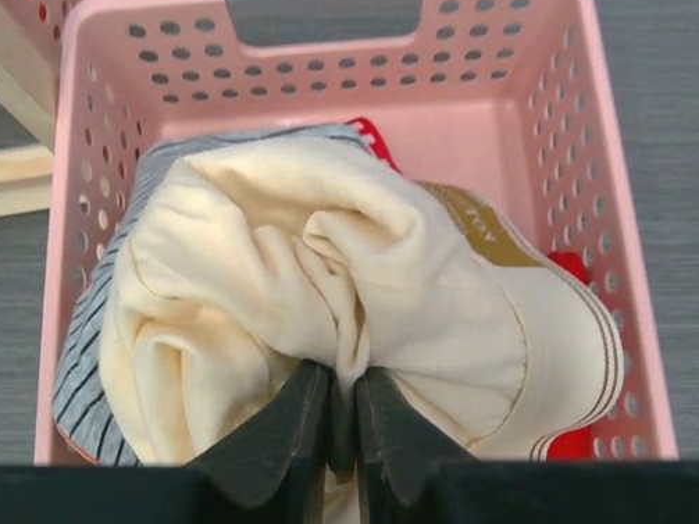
Estimate the distance between the fingertips and the pink basket @ column 482, row 92. [inches]
around 8.4 inches
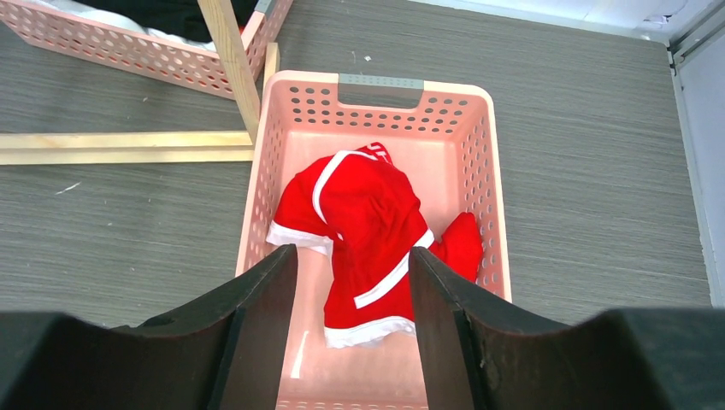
Estimate the distance between the fingertips and the pink basket @ column 155, row 57. [inches]
around 13.8 inches
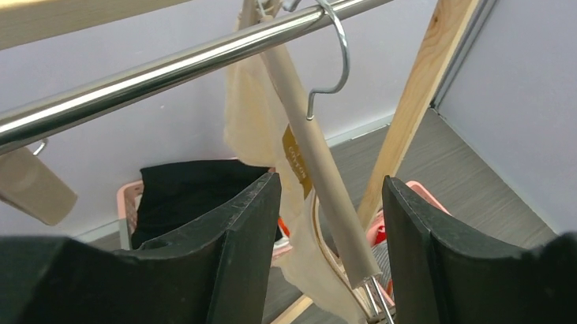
Estimate the distance between the fingertips and the metal rail. [inches]
around 3.7 inches
